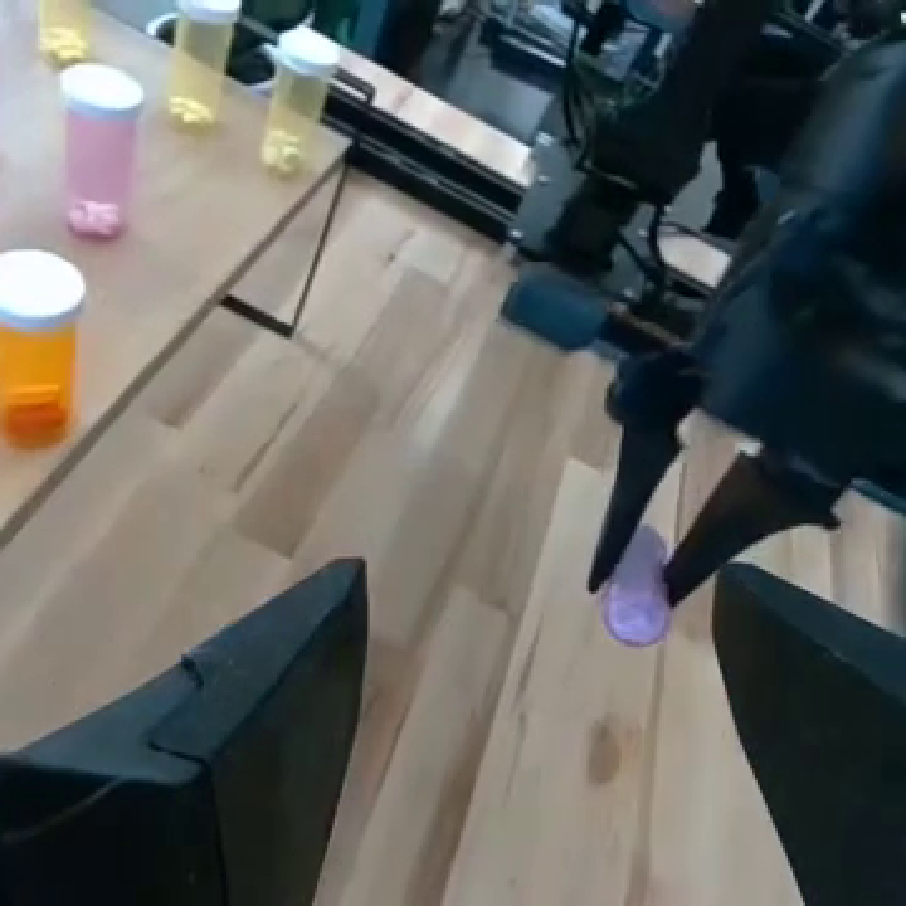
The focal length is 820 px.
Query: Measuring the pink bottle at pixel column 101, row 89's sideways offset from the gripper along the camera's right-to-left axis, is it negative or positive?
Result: positive
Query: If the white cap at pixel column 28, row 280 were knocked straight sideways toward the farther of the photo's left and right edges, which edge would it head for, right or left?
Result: right
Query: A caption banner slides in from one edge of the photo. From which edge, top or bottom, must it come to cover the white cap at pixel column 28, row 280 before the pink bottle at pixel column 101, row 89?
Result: bottom
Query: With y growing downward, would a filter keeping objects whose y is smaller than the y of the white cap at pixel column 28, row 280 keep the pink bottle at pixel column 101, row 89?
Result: yes
